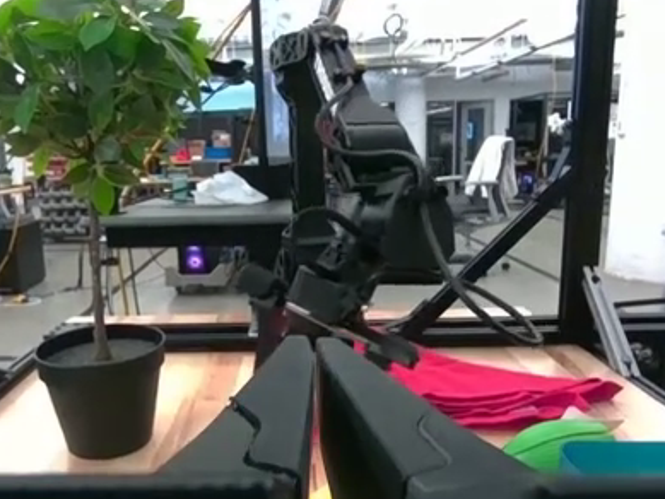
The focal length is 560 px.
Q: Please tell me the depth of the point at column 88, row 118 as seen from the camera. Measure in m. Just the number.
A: 0.445
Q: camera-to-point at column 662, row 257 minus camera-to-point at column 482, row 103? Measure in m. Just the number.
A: -0.815
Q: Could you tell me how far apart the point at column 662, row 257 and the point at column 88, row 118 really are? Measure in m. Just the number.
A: 4.040
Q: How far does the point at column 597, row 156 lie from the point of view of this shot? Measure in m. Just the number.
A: 0.714
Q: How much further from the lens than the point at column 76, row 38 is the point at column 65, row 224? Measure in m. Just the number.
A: 3.869
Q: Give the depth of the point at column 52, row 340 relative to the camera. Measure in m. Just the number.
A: 0.523
